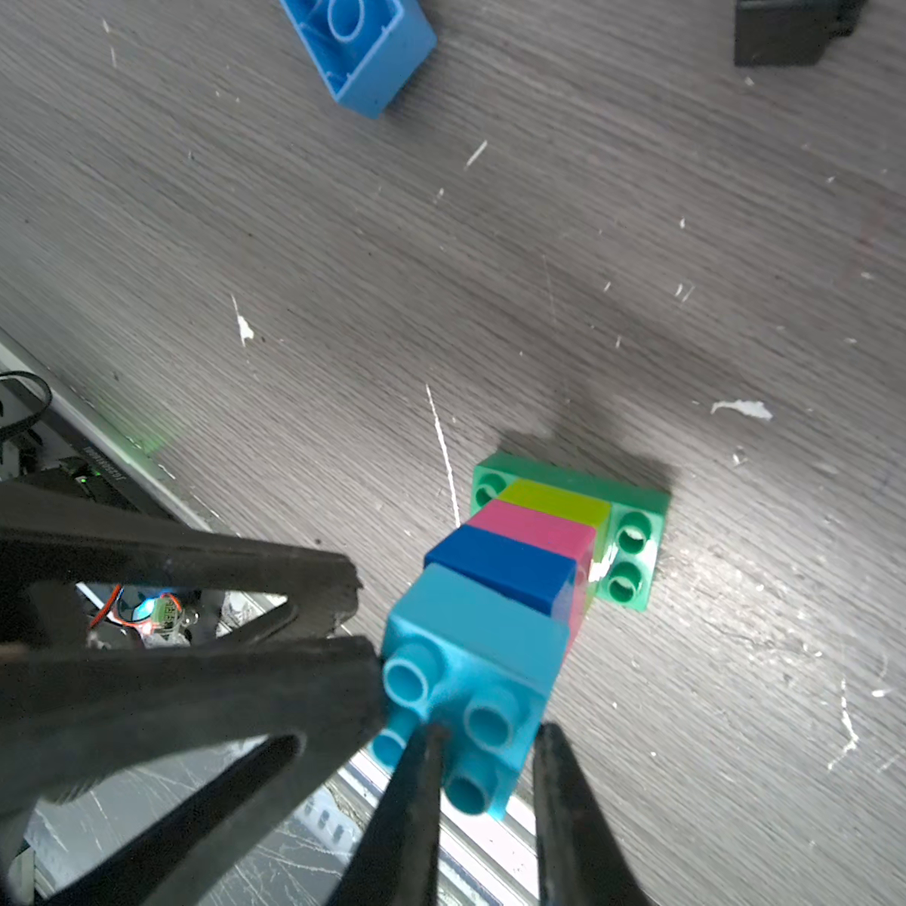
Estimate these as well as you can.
The blue square brick seen at (x=531, y=574) lies ahead of the gripper tips, along the gripper axis, by 0.03 meters.
To point straight at the blue square brick seen at (x=531, y=574), the robot's hand shifts in its camera picture up.
